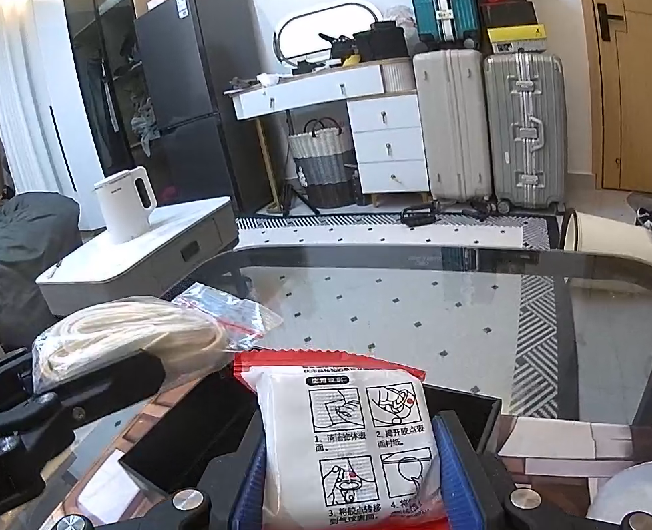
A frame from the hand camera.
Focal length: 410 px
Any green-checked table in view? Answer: no
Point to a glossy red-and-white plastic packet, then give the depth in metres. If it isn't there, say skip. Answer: column 356, row 446, 0.098 meters
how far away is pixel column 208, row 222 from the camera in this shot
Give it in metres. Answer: 1.305
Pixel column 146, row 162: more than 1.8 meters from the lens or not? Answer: yes
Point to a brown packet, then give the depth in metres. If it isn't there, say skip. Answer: skip
